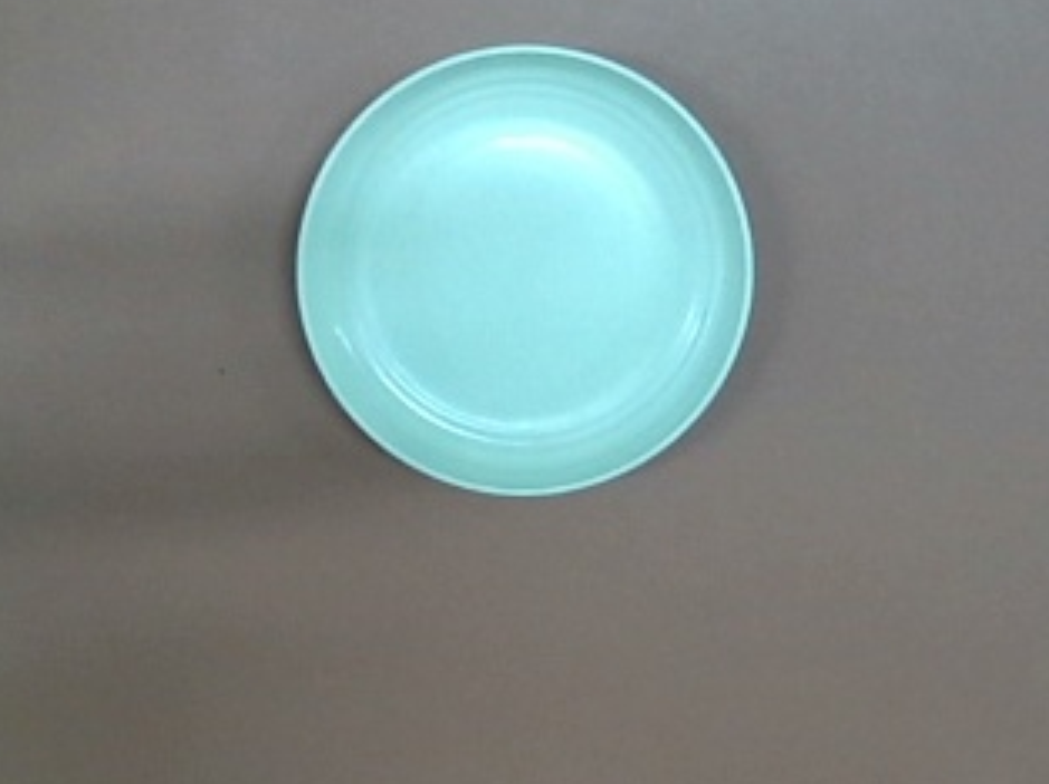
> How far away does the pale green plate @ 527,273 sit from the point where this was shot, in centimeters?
About 56.4 centimeters from the camera.
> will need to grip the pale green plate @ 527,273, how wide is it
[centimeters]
That'd be about 19.7 centimeters.
